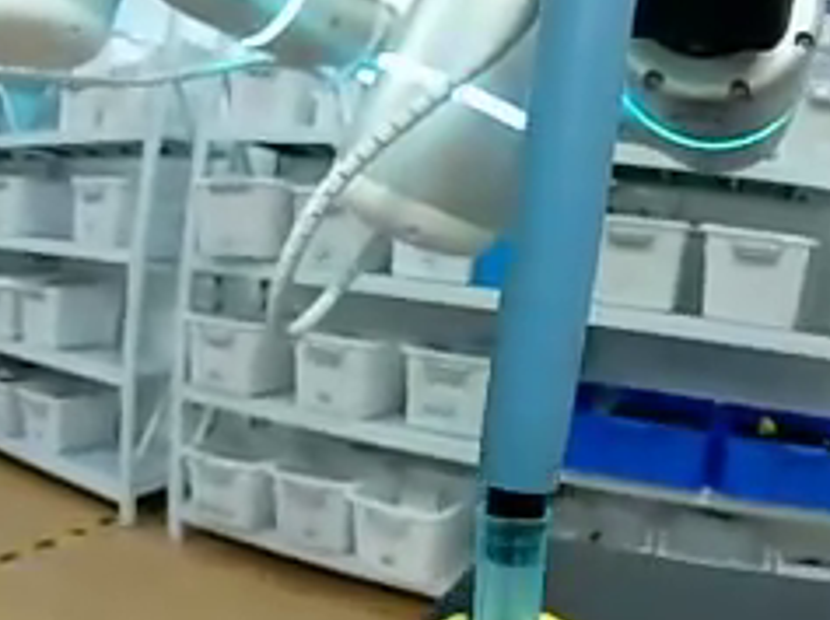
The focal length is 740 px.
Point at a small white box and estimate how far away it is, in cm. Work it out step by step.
Pixel: (751, 267)
Edges: (747, 320), (760, 233)
Apparent size = sqrt((760 - 747)^2 + (320 - 233)^2) = 88 px
Actual size ≈ 21.8 cm
Distance = focal length * actual size / apparent size = 740 * 21.8 / 88 = 183.3 cm
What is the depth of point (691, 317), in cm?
180.4
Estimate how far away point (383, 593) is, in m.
2.159
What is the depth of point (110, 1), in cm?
41.8
